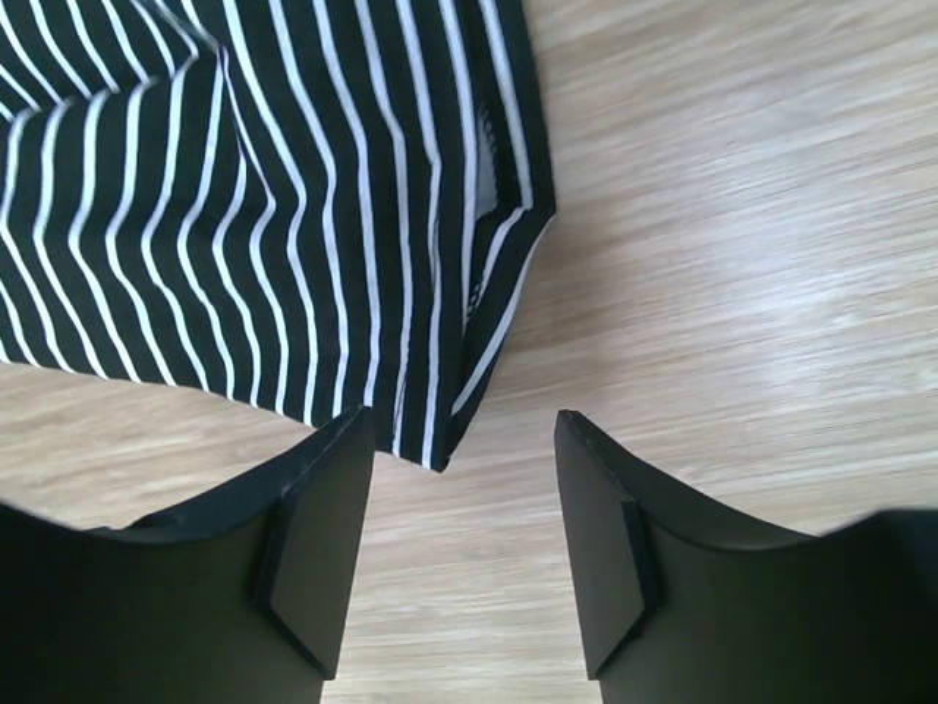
Question: Would moving the gripper 9.5 centimeters in its pointing direction leave it still before the striped cloth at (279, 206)?
Answer: no

Question: Can you confirm the striped cloth lies to the right of the end effector?
Answer: no

